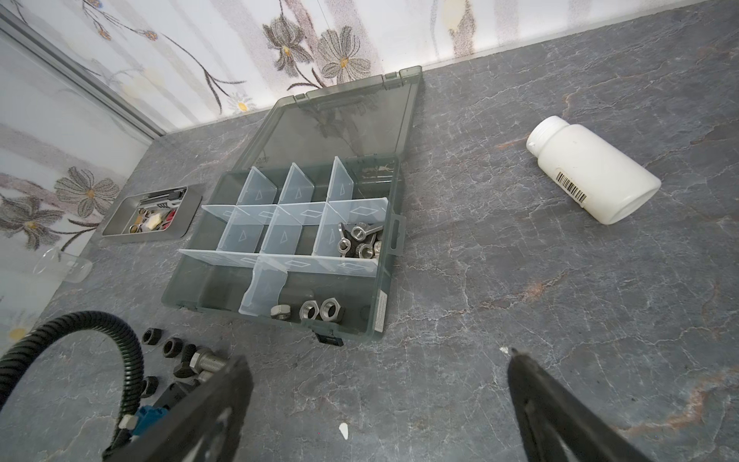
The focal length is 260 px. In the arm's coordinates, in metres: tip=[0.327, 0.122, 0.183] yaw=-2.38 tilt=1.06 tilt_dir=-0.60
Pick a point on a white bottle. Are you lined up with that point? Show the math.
White bottle: at (592, 175)
Spot straight below the gripper: (444, 388)
Error right in the picture ≈ 0.153 m
Error up in the picture ≈ 0.147 m
Picture right, in the arm's axes = (cos(yaw), sin(yaw)) = (cos(-2.38), sin(-2.38)) = (-0.724, -0.690)
Picture up, in the arm's axes = (-sin(yaw), cos(yaw)) = (0.690, -0.724)
Move = error right * picture right + error up * picture up = 0.153 * (-0.724, -0.690) + 0.147 * (0.690, -0.724) = (-0.009, -0.212) m
Goal = tip + move = (0.327, 0.122) + (-0.009, -0.212) = (0.318, -0.090) m
Length of the move = sqrt((-0.009)^2 + (-0.212)^2) = 0.212 m
Lined up (within 0.02 m)? 0.212 >= 0.02, so no
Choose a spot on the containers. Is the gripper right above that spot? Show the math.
Containers: at (303, 224)
Spot straight below the gripper: (444, 388)
Error right in the picture ≈ -0.169 m
Error up in the picture ≈ 0.186 m
Picture right, in the arm's axes = (cos(yaw), sin(yaw)) = (cos(-2.38), sin(-2.38)) = (-0.724, -0.690)
Picture up, in the arm's axes = (-sin(yaw), cos(yaw)) = (0.690, -0.724)
Move = error right * picture right + error up * picture up = -0.169 * (-0.724, -0.690) + 0.186 * (0.690, -0.724) = (0.251, -0.018) m
Goal = tip + move = (0.327, 0.122) + (0.251, -0.018) = (0.578, 0.104) m
Length of the move = sqrt(0.251^2 + (-0.018)^2) = 0.252 m
Lined up (within 0.02 m)? 0.252 >= 0.02, so no
